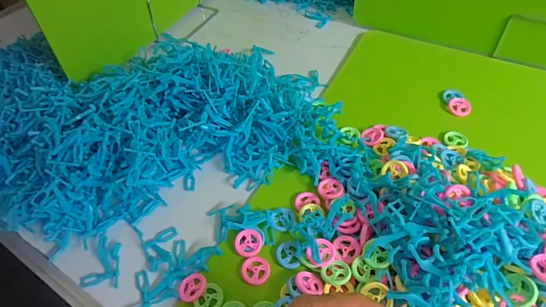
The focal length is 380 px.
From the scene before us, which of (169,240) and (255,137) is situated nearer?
(169,240)

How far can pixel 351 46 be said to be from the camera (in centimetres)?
63.0

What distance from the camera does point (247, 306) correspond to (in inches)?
14.71

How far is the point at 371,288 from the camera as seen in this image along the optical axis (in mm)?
367

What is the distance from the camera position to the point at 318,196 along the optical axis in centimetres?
45.2

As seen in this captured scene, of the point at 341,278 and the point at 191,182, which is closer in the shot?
the point at 341,278

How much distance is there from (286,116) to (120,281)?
265mm

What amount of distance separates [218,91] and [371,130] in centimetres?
21.0

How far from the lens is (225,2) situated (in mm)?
739

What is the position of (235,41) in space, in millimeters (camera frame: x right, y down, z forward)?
(-68, -203, 669)

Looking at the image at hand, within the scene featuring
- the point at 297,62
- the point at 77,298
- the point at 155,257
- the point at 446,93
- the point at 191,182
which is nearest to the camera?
the point at 77,298

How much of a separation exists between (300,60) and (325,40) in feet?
0.233

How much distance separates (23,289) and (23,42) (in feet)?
1.996

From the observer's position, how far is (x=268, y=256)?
41.1 cm

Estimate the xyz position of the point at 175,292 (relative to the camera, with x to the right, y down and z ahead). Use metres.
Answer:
(-0.098, 0.139, 0.383)

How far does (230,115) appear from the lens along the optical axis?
19.48 inches

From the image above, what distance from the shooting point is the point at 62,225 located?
1.348 feet

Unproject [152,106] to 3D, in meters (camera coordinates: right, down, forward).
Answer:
(-0.160, -0.063, 0.490)

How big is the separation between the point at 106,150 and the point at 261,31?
0.381 metres

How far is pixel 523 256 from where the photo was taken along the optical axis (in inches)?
14.36

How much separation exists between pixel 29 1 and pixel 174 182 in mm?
292

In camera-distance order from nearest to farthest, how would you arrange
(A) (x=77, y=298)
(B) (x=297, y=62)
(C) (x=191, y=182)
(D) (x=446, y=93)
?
(A) (x=77, y=298) < (C) (x=191, y=182) < (D) (x=446, y=93) < (B) (x=297, y=62)
